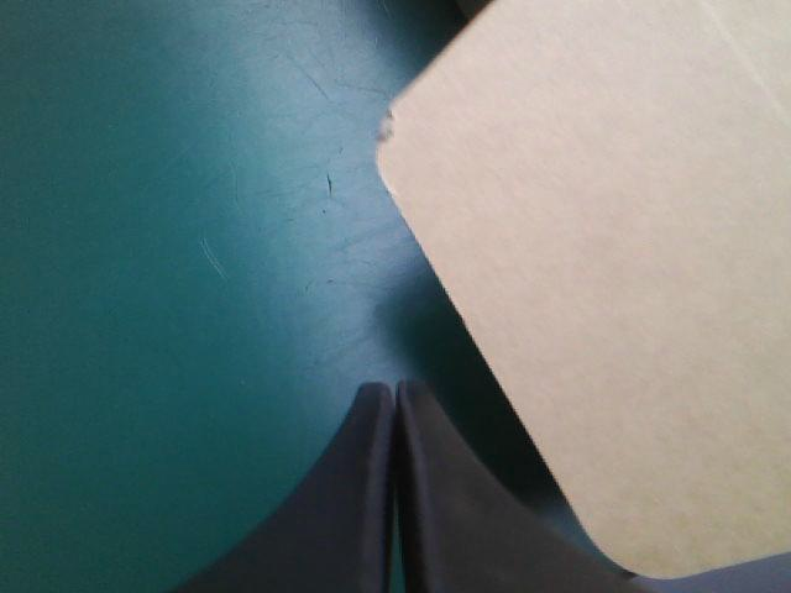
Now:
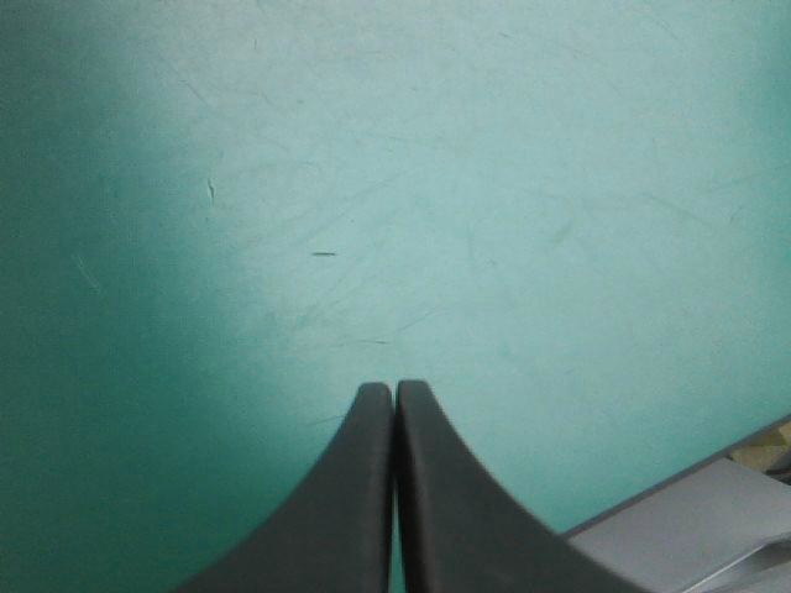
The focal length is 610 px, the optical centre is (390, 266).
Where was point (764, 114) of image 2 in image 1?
out of view
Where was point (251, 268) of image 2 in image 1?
[364, 262]
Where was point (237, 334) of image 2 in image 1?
[349, 325]
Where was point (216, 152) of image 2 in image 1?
[336, 147]
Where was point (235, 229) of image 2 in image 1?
[350, 223]
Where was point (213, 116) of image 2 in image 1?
[334, 112]
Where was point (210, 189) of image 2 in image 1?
[328, 183]
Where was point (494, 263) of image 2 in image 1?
hidden
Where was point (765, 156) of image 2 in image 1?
out of view
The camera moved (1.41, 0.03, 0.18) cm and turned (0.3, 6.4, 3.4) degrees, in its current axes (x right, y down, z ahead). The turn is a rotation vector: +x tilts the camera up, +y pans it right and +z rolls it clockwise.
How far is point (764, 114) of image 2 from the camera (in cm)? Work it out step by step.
Same point in image 1: out of view, so can't triangulate
Estimated depth ≈ 25.3 cm
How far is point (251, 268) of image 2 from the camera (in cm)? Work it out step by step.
Same point in image 1: (364, 262)
Lens distortion: small
With the camera's turn undone = (364, 262) rotated by (-0.3, -6.4, -3.4) degrees = (295, 269)
Disparity in x = 295 − 251 = 44 px
Pixels from centre = 295 − 390 = -95 px
Depth = (focal length × move right − pixels from centre × move ahead) ÷ disparity = (610 × 1.41 − (-95) × 0.18) ÷ 44 = (860.1 − (-17.1)) ÷ 44 = 877.2 ÷ 44 = 19.9 cm
